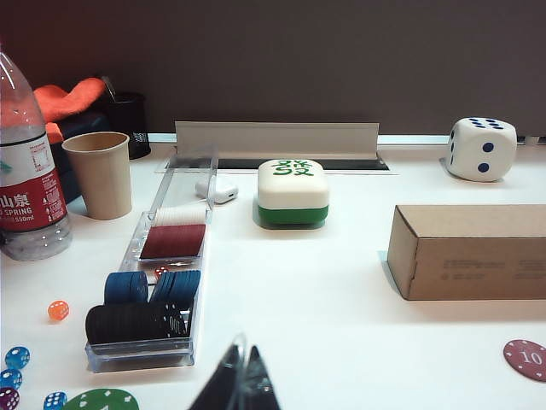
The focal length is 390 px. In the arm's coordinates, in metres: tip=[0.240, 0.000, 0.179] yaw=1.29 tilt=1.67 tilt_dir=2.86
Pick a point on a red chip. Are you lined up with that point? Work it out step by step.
Red chip: pixel (526, 360)
Spot straight below the gripper: below the picture
Offset right in the picture ≈ 0.192 m
Offset up in the picture ≈ 0.156 m
Picture right, in the arm's axes = (cos(yaw), sin(yaw)) = (cos(1.29), sin(1.29)) = (0.277, 0.961)
Picture up, in the arm's axes = (-sin(yaw), cos(yaw)) = (-0.961, 0.277)
Move = offset right × picture right + offset up × picture up = 0.192 × (0.277, 0.961) + 0.156 × (-0.961, 0.277) = (-0.097, 0.228) m
Goal = tip + move = (0.240, 0.000) + (-0.097, 0.228) = (0.143, 0.228) m
Length of the move = √((-0.097)² + 0.228²) = 0.248 m
Lined up (within 0.02 m)? 0.248 ≥ 0.02, so no
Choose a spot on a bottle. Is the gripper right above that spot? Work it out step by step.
Bottle: pixel (26, 171)
Spot straight below the gripper: below the picture
Offset right in the picture ≈ -0.235 m
Offset up in the picture ≈ 0.279 m
Picture right, in the arm's axes = (cos(yaw), sin(yaw)) = (cos(1.29), sin(1.29)) = (0.277, 0.961)
Picture up, in the arm's axes = (-sin(yaw), cos(yaw)) = (-0.961, 0.277)
Move = offset right × picture right + offset up × picture up = -0.235 × (0.277, 0.961) + 0.279 × (-0.961, 0.277) = (-0.333, -0.149) m
Goal = tip + move = (0.240, 0.000) + (-0.333, -0.149) = (-0.093, -0.149) m
Length of the move = √((-0.333)² + (-0.149)²) = 0.365 m
Lined up (within 0.02 m)? 0.365 ≥ 0.02, so no
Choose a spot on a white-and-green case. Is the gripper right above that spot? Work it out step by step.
White-and-green case: pixel (292, 192)
Spot straight below the gripper: below the picture
Offset right in the picture ≈ 0.017 m
Offset up in the picture ≈ 0.344 m
Picture right, in the arm's axes = (cos(yaw), sin(yaw)) = (cos(1.29), sin(1.29)) = (0.277, 0.961)
Picture up, in the arm's axes = (-sin(yaw), cos(yaw)) = (-0.961, 0.277)
Move = offset right × picture right + offset up × picture up = 0.017 × (0.277, 0.961) + 0.344 × (-0.961, 0.277) = (-0.326, 0.112) m
Goal = tip + move = (0.240, 0.000) + (-0.326, 0.112) = (-0.086, 0.112) m
Length of the move = √((-0.326)² + 0.112²) = 0.345 m
Lined up (within 0.02 m)? 0.345 ≥ 0.02, so no
